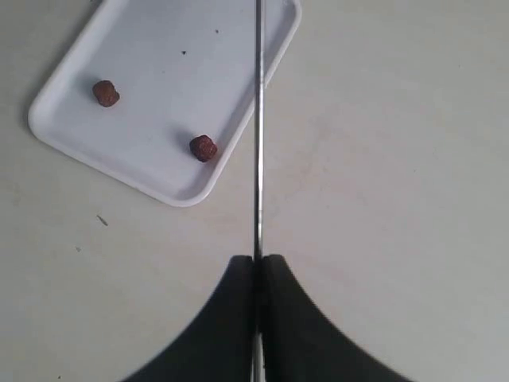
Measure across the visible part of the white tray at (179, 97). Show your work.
True size ≈ 19.4 cm
Opposite edges: (79, 36), (247, 120)
Apparent size = sqrt((247 - 79)^2 + (120 - 36)^2) = 188 px
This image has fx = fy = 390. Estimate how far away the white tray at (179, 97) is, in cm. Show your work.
Depth = focal length * true size / apparent size = 390 * 19.4 / 188 = 40.2 cm
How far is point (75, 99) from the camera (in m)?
0.398
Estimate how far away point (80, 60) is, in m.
0.406
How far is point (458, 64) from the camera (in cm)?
42.7
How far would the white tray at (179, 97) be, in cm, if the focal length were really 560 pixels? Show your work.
Depth = focal length * true size / apparent size = 560 * 19.4 / 188 = 57.8 cm
